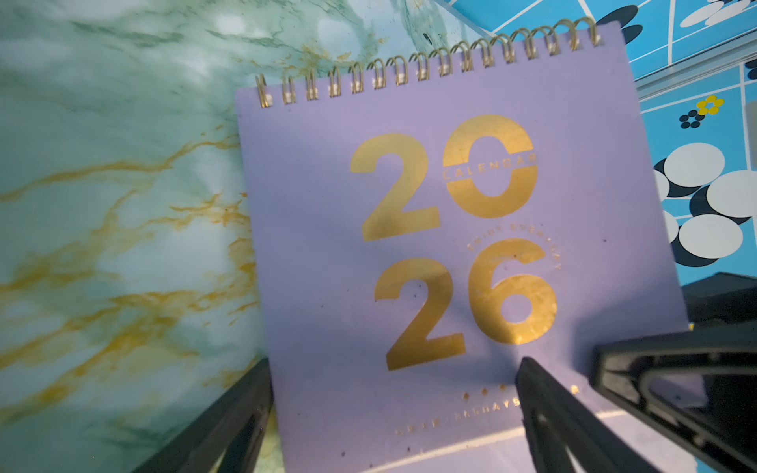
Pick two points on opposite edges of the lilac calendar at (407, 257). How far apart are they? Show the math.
Physical span ~ 15.2 cm
Edges: (259, 284), (662, 212)
Span in pixels = sqrt((662 - 259)**2 + (284 - 212)**2) = 409 px
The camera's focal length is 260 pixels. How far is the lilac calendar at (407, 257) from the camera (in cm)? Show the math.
Distance = focal length * physical span / span in pixels = 260 * 15.2 / 409 = 9.7 cm
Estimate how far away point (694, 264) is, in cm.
52.6
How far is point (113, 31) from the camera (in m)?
0.086
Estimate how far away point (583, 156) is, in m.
0.101
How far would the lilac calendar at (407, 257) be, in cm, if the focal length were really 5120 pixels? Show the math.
Distance = focal length * physical span / span in pixels = 5120 * 15.2 / 409 = 190.3 cm
